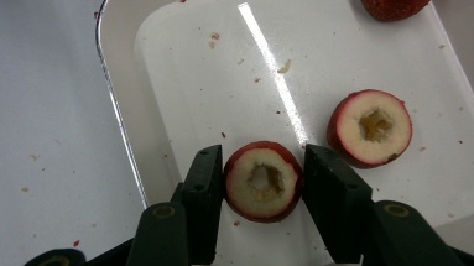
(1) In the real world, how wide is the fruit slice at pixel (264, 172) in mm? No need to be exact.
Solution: My estimate is 24mm.
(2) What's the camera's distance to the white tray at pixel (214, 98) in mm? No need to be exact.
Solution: It's about 119mm away.
